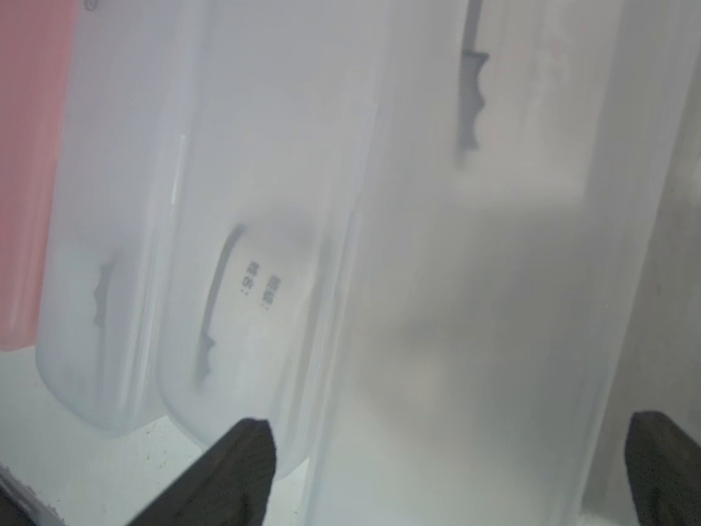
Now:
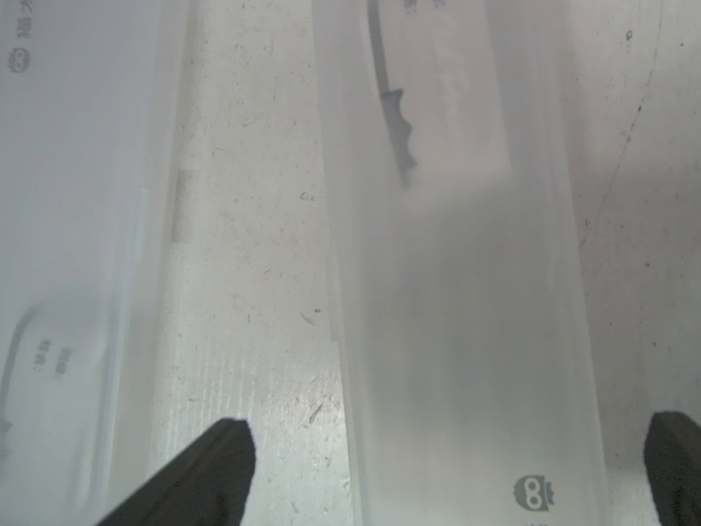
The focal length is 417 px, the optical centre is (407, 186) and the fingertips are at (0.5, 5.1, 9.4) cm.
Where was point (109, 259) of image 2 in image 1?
[327, 186]
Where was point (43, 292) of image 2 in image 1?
[254, 210]
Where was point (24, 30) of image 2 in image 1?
out of view
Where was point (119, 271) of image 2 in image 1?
[336, 202]
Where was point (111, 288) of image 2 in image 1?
[326, 222]
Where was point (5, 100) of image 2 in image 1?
out of view
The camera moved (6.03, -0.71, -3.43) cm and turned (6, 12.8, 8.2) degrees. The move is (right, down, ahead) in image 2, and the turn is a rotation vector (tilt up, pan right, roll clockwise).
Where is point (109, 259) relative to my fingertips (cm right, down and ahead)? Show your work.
Same point in image 1: (327, 186)
Lens distortion: small
Without the rotation = (327, 186) rotated by (-6, -12.8, -8.2) degrees = (228, 251)
Parallax in x = 228 − 109 = 119 px
Pixels from centre = 228 − 407 = -179 px
Depth = (focal length × move right − pixels from centre × move ahead) / parallax = (417 × 6.03 − (-179) × (-3.43)) / 119 = (2514.51 − 613.97) / 119 = 1900.54 / 119 = 16.0 cm
Right of the camera ≈ -11.5 cm
Down from the camera ≈ 2.6 cm
From the fingertips = (right, down, depth) − fingertips = (-11.5, 2.6, 16.0) − (0.5, 5.1, 9.4) = (-12.0, -2.5, 6.6) cm
Would closing now pinch that exact spot? no
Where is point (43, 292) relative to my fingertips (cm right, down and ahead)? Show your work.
Same point in image 1: (254, 210)
Lens distortion: small
Without the rotation = (254, 210) rotated by (-6, -12.8, -8.2) degrees = (143, 292)
Parallax in x = 143 − 43 = 100 px
Pixels from centre = 143 − 407 = -264 px
Depth = (focal length × move right − pixels from centre × move ahead) / parallax = (417 × 6.03 − (-264) × (-3.43)) / 100 = (2514.51 − 905.52) / 100 = 1608.99 / 100 = 16.1 cm
Right of the camera ≈ -14.2 cm
Down from the camera ≈ 3.8 cm
From the fingertips = (right, down, depth) − fingertips = (-14.2, 3.8, 16.1) − (0.5, 5.1, 9.4) = (-14.7, -1.3, 6.7) cm
Would closing now pinch that exact spot? no
